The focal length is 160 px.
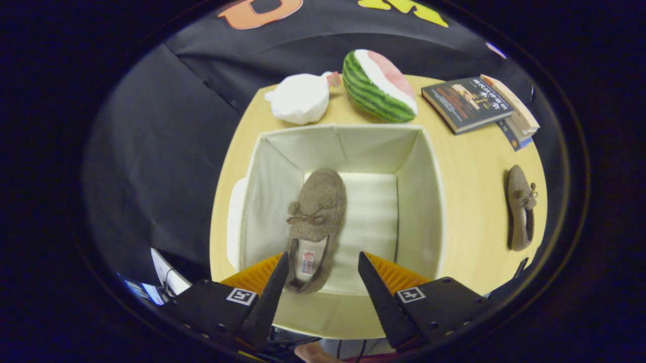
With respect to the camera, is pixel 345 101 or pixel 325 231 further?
pixel 345 101

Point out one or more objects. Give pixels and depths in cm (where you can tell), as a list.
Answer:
- white plush (301,98): 29.5 cm
- small bow (311,219): 22.5 cm
- watermelon-slice toy (378,85): 24.6 cm
- box lid (234,217)
- cream fabric storage box (426,201): 14.3 cm
- table (470,167)

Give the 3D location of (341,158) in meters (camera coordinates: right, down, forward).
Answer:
(0.020, -0.045, 0.239)

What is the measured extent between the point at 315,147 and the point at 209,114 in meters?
0.719

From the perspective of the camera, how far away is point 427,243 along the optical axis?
0.127 meters

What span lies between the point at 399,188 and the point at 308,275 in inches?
8.65

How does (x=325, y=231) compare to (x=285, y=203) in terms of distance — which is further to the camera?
(x=285, y=203)

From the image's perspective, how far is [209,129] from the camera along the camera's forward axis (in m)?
0.581

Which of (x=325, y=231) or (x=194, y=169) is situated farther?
(x=194, y=169)

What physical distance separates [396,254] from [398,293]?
205 millimetres

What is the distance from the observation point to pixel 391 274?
9.4cm

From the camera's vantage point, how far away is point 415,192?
0.593 feet

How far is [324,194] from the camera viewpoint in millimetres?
240

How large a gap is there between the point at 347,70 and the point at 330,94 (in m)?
0.144

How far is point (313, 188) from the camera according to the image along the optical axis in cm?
25.3

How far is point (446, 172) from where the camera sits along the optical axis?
0.902 ft

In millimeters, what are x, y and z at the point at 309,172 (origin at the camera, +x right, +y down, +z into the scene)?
(-35, -26, 301)

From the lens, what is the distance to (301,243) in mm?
230
